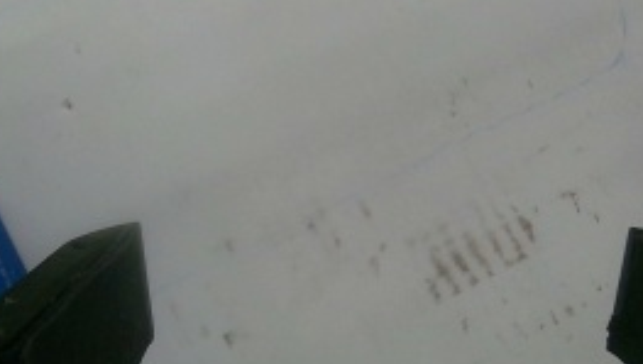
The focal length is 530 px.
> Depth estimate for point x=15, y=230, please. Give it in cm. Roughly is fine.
29
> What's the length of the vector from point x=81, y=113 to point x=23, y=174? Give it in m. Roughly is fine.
0.05
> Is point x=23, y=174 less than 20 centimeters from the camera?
No
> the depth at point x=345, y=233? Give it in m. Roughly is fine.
0.30
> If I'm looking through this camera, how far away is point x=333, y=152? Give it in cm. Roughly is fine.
30
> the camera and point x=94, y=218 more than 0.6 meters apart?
No
